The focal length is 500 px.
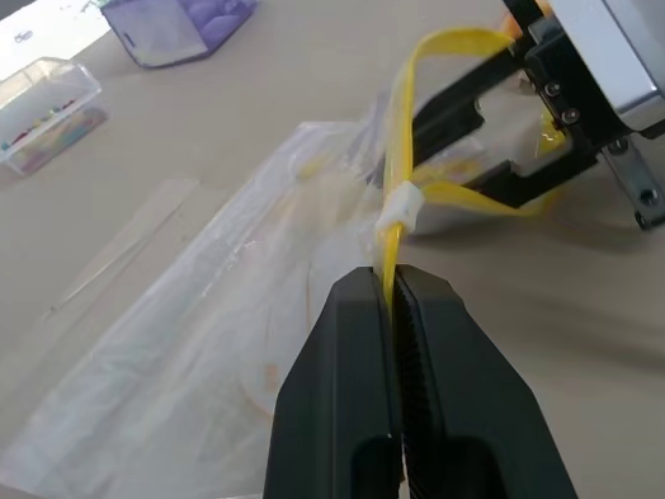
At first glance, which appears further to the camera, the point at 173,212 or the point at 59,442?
the point at 173,212

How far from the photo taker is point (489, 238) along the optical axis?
187 mm

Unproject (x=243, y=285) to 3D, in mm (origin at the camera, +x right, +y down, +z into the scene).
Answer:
(-37, 15, 210)

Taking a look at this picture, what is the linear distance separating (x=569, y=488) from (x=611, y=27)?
108 mm

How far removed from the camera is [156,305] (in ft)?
0.72

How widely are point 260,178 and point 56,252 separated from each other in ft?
0.41

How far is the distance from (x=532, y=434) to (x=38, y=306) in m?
0.26

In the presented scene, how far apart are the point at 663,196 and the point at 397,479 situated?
14.0cm

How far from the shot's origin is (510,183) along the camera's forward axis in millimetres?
171

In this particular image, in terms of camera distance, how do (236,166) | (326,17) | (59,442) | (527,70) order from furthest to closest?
1. (326,17)
2. (236,166)
3. (59,442)
4. (527,70)

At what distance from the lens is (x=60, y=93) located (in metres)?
0.41

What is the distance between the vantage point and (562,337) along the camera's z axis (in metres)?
0.15

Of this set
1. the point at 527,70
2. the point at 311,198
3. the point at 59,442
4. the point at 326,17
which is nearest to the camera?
the point at 527,70

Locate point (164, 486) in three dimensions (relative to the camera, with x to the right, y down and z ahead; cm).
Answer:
(-5.3, 7.5, 15.7)

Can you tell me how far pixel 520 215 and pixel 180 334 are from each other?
14.0cm

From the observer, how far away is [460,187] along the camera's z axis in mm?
170

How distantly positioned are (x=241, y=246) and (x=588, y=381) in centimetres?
14.8

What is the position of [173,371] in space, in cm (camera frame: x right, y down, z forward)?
(-6.0, 4.6, 19.0)

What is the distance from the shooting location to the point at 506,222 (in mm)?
189

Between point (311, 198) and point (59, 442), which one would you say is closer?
point (59, 442)

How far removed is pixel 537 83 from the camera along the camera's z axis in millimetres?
147

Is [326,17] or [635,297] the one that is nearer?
[635,297]

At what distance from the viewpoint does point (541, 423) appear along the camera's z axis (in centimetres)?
6.2
